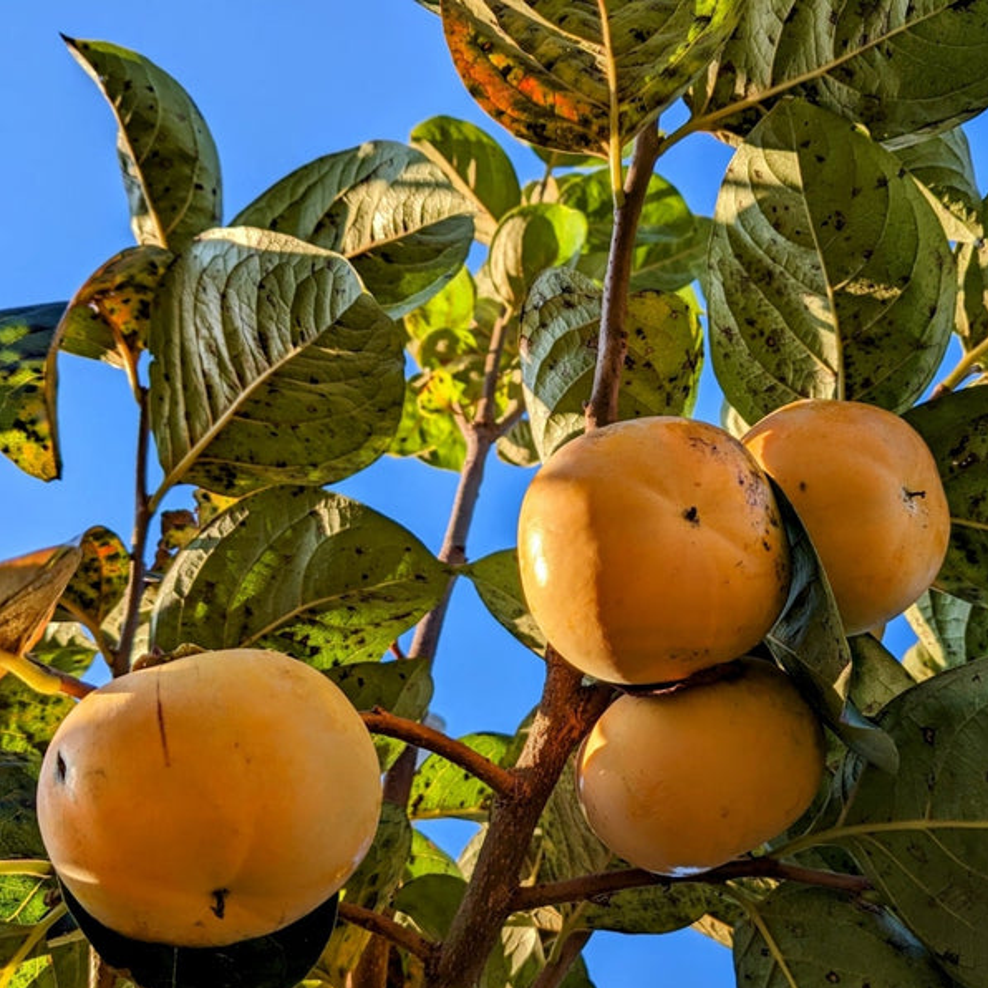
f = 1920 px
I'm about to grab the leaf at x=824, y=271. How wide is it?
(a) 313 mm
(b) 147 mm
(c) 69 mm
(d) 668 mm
c
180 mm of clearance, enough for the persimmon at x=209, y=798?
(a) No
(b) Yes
b
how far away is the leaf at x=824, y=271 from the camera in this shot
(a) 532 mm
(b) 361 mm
a
